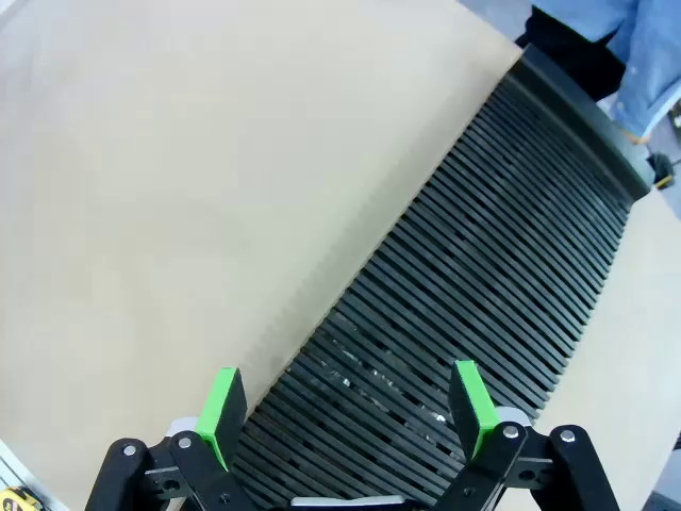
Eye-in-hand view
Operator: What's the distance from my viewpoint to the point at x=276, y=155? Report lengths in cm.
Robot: 27.0
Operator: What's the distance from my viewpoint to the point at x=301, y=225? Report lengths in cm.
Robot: 26.5
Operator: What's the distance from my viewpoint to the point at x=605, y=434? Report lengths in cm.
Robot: 27.4
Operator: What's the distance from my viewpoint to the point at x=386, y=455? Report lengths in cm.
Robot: 22.9
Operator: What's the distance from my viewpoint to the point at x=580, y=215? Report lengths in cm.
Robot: 27.8
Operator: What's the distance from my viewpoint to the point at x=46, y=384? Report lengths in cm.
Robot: 21.8
